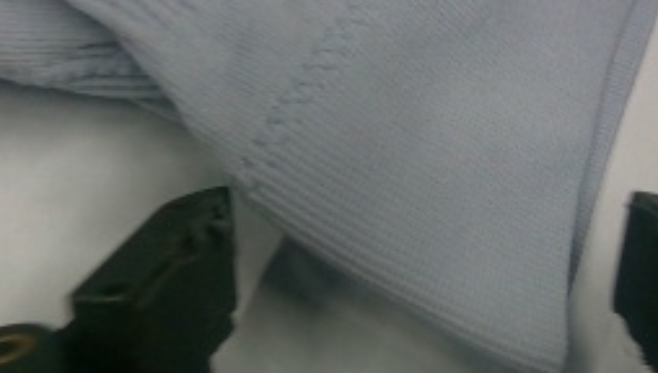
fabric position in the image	(449,143)
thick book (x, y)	No thick book in this image
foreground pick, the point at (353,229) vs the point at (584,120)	The point at (353,229)
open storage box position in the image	Not in this picture
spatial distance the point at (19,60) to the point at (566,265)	108 mm
